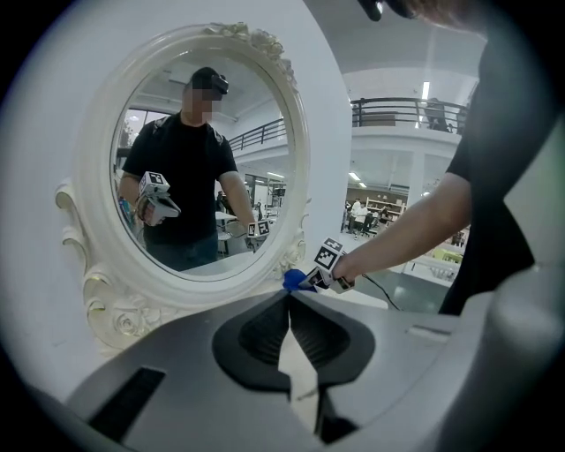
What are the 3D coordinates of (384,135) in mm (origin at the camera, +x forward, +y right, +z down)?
(1966, 1964, -1804)

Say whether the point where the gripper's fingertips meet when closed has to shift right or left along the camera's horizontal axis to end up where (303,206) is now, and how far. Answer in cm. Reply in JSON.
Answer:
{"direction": "right", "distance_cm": 5.7}

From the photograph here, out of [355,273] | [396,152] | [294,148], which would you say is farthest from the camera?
[396,152]

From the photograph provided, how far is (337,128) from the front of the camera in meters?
0.649

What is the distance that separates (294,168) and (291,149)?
6.5 cm

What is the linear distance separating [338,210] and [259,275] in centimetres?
78.2

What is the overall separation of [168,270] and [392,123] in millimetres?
3869

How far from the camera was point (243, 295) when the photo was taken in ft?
1.110

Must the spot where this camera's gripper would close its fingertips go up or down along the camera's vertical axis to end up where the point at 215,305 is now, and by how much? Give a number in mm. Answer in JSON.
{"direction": "down", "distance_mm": 134}

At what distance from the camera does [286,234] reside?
1.463 ft

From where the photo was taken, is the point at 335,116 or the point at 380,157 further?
the point at 380,157

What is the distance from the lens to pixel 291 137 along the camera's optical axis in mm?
393

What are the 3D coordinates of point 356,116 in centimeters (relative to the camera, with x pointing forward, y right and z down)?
(237.8, 166.5, -257.0)

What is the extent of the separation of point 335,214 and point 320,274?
0.589 metres

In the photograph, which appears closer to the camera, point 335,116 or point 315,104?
point 315,104

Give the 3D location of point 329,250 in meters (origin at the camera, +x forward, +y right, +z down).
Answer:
(0.366, 0.128, 0.068)

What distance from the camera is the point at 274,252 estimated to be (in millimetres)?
420

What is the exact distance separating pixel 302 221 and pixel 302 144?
26.9 cm

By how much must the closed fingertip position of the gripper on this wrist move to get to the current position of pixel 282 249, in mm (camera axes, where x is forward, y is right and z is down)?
(333, -15, 23)

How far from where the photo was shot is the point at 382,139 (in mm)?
2057

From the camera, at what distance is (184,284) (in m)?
0.220

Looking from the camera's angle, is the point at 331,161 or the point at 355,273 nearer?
the point at 355,273

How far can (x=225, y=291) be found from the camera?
0.947ft

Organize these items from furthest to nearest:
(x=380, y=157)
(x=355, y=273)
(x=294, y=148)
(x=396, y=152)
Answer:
1. (x=380, y=157)
2. (x=396, y=152)
3. (x=294, y=148)
4. (x=355, y=273)

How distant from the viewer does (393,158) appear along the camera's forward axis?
2.486 m

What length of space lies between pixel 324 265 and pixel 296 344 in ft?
0.858

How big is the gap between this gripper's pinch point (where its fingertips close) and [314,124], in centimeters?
56.4
